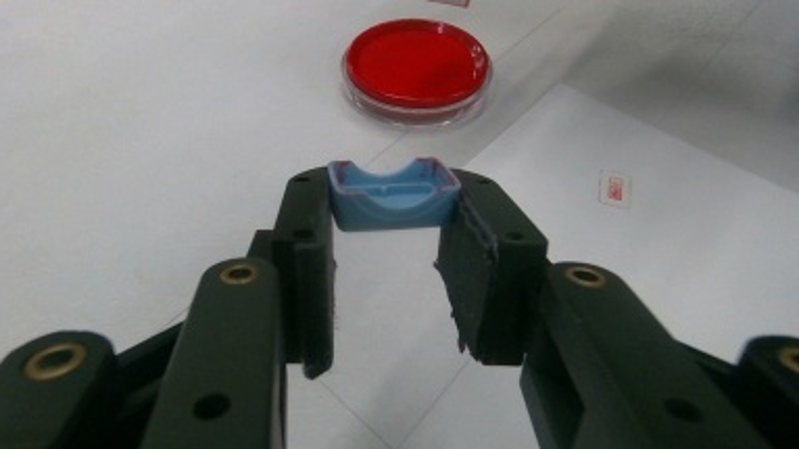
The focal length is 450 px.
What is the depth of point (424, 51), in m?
0.249
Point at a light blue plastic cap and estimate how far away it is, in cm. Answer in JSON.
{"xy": [391, 199], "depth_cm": 8.2}
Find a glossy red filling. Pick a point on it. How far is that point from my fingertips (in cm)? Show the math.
Where the fingertips would meet: pixel (376, 231), depth: about 10.8 cm
Glossy red filling: pixel (416, 69), depth: about 24.0 cm
Ahead = object depth - fingertip depth = 24.0 - 10.8 = 13.2 cm
Right of the fingertips: about 2.7 cm
Down from the fingertips: about -9.1 cm
Distance = sqrt(ahead^2 + right^2 + down^2) = sqrt(13.2^2 + 2.7^2 + (-9.1)^2) = 16.3 cm
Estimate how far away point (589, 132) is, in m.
0.227
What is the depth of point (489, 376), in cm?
15.9
